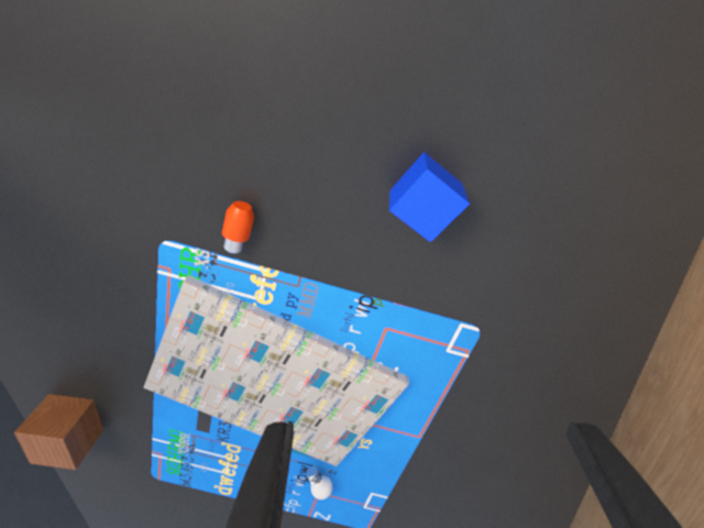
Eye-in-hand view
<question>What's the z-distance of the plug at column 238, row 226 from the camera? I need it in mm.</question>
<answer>313 mm</answer>
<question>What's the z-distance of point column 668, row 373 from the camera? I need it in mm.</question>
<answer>611 mm</answer>
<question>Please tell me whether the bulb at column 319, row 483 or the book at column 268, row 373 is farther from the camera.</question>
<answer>the bulb</answer>
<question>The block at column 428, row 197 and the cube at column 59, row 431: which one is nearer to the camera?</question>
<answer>the block</answer>
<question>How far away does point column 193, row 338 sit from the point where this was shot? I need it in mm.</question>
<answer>388 mm</answer>
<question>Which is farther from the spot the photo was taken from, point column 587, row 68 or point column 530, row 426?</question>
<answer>point column 530, row 426</answer>
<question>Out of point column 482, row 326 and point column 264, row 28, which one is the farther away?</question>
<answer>point column 482, row 326</answer>
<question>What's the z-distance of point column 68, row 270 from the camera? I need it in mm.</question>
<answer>374 mm</answer>
